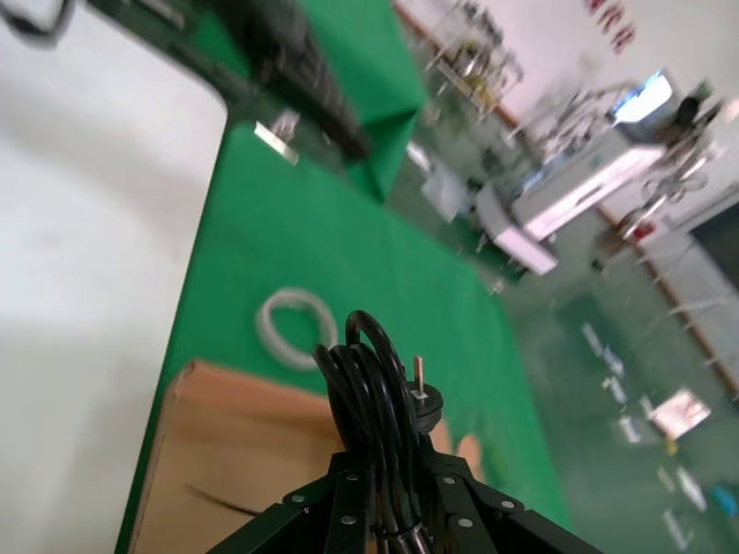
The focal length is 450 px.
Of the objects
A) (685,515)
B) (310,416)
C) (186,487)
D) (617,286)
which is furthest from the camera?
(617,286)

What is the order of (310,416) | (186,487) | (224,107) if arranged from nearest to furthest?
(186,487) < (310,416) < (224,107)

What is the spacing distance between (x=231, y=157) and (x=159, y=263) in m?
0.216

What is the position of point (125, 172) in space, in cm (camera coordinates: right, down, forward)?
(-24.7, -10.8, 44.9)

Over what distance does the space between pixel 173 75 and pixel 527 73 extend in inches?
243.48

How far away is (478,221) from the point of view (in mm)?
3105

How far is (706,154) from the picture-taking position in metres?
2.563

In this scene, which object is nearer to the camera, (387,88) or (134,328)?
(134,328)

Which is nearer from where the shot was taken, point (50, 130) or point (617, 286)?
point (50, 130)

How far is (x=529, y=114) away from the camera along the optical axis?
628.3cm

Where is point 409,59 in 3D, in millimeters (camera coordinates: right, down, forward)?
(122, -719, 1466)

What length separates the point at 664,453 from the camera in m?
3.194

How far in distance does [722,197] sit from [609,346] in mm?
4401

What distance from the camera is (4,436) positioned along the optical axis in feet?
0.889

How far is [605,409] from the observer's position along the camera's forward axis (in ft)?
9.602

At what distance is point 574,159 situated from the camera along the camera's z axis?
285.8cm

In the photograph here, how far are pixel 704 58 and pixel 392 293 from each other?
291.00 inches

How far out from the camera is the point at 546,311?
3210 mm

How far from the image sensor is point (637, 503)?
8.122 ft

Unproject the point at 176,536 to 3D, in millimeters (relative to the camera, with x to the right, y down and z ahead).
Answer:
(-133, 174, 304)

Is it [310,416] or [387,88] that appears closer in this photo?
[310,416]

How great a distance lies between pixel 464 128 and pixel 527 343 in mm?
2643

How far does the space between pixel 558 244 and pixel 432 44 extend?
8.681 feet
